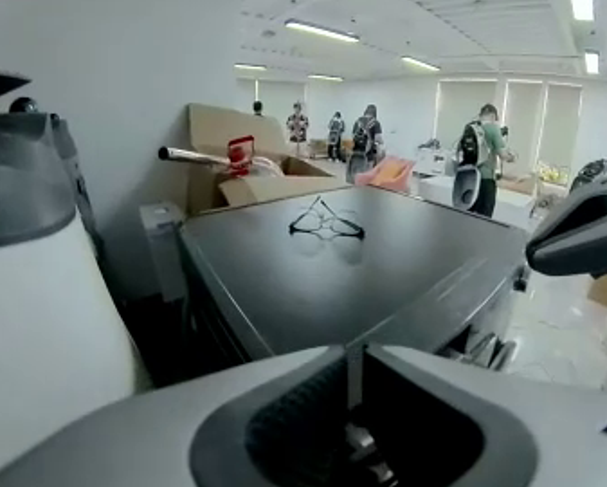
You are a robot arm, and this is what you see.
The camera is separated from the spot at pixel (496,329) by 0.37m.
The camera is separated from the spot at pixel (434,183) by 3.49m.
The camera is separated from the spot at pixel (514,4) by 1.77m.
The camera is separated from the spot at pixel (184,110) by 1.30m.
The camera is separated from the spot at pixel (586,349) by 1.27m.
